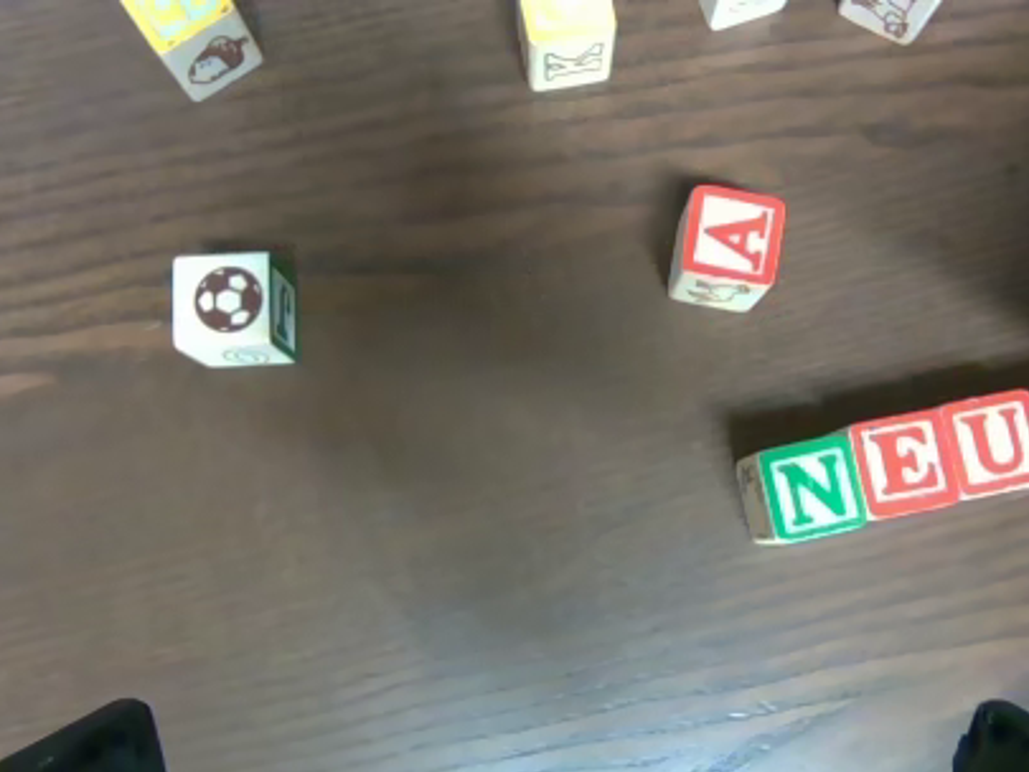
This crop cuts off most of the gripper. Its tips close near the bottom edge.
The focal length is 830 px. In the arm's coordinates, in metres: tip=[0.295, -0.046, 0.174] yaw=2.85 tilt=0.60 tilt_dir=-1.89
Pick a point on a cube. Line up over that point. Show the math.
Cube: at (730, 237)
Where the gripper would land: (536, 641)
Gap right in the image: about 0.061 m
Gap up in the image: about 0.129 m
Image right, in the arm's axes = (cos(yaw), sin(yaw)) = (cos(2.85), sin(2.85)) = (-0.958, 0.287)
Image up, in the arm's axes = (-sin(yaw), cos(yaw)) = (-0.287, -0.958)
Move = gap right * image right + gap up * image up = 0.061 * (-0.958, 0.287) + 0.129 * (-0.287, -0.958) = (-0.095, -0.106) m
New position = tip + move = (0.295, -0.046) + (-0.095, -0.106) = (0.200, -0.152) m
Length of the move = sqrt((-0.095)^2 + (-0.106)^2) = 0.142 m
Lined up to begin with (within 0.02 m)? 0.142 >= 0.02, so no
